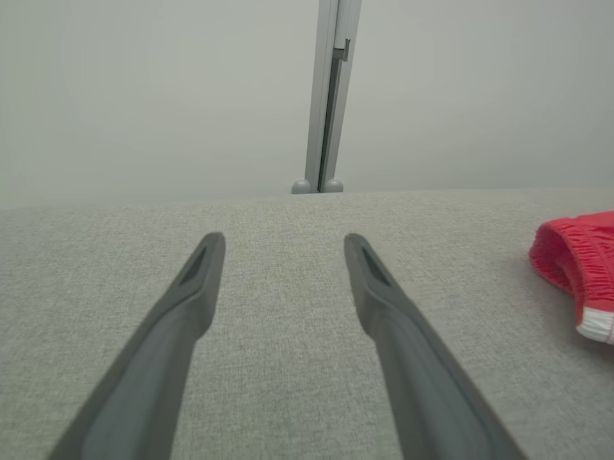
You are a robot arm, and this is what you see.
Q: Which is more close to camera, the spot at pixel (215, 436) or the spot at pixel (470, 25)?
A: Of the spot at pixel (215, 436) and the spot at pixel (470, 25), the lower depth value goes to the spot at pixel (215, 436).
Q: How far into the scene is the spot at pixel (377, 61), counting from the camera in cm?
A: In camera coordinates, the spot at pixel (377, 61) has a depth of 53.8 centimeters.
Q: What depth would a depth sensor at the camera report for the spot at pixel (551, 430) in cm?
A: The spot at pixel (551, 430) is at a depth of 14.5 centimeters.
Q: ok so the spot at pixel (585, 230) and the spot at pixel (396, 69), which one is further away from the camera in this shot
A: Of the spot at pixel (585, 230) and the spot at pixel (396, 69), the one farther from the camera is the spot at pixel (396, 69).
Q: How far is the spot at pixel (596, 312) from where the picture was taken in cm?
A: The estimated depth of the spot at pixel (596, 312) from the camera is 16.7 centimeters.
